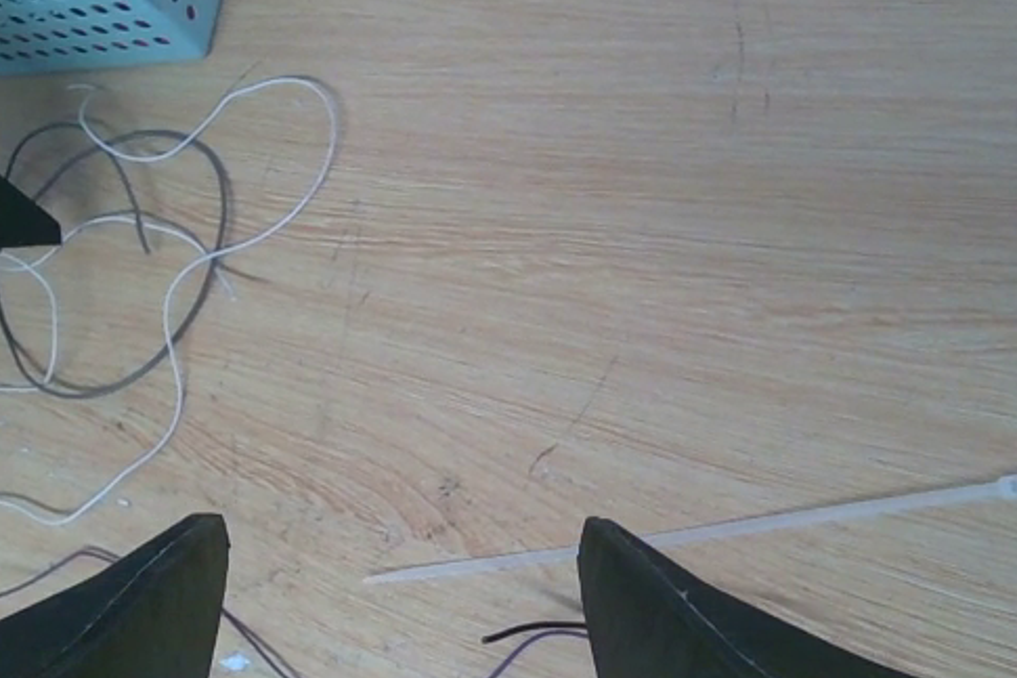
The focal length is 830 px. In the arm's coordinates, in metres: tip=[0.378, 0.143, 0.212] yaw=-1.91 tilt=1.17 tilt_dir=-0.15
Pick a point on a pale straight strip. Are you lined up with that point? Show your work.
Pale straight strip: pixel (1011, 485)
Where the gripper would land if it went straight down: (617, 596)
Gap right in the picture ≈ 0.137 m
Gap up in the picture ≈ 0.033 m
Picture right, in the arm's axes = (cos(yaw), sin(yaw)) = (cos(-1.91), sin(-1.91)) = (-0.333, -0.943)
Picture up, in the arm's axes = (-sin(yaw), cos(yaw)) = (0.943, -0.333)
Move = gap right × picture right + gap up × picture up = 0.137 × (-0.333, -0.943) + 0.033 × (0.943, -0.333) = (-0.015, -0.140) m
Target = tip + move = (0.378, 0.143) + (-0.015, -0.140) = (0.363, 0.003) m
Length of the move = √((-0.015)² + (-0.140)²) = 0.141 m
Lined up (within 0.02 m)? 0.141 ≥ 0.02, so no
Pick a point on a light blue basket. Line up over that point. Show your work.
Light blue basket: pixel (143, 7)
Where the gripper would land if it went straight down: (617, 596)
Gap right in the picture ≈ -0.208 m
Gap up in the picture ≈ 0.294 m
Picture right, in the arm's axes = (cos(yaw), sin(yaw)) = (cos(-1.91), sin(-1.91)) = (-0.333, -0.943)
Picture up, in the arm's axes = (-sin(yaw), cos(yaw)) = (0.943, -0.333)
Move = gap right × picture right + gap up × picture up = -0.208 × (-0.333, -0.943) + 0.294 × (0.943, -0.333) = (0.347, 0.098) m
Target = tip + move = (0.378, 0.143) + (0.347, 0.098) = (0.725, 0.241) m
Length of the move = √(0.347² + 0.098²) = 0.361 m
Already lined up (within 0.02 m)? 0.361 ≥ 0.02, so no
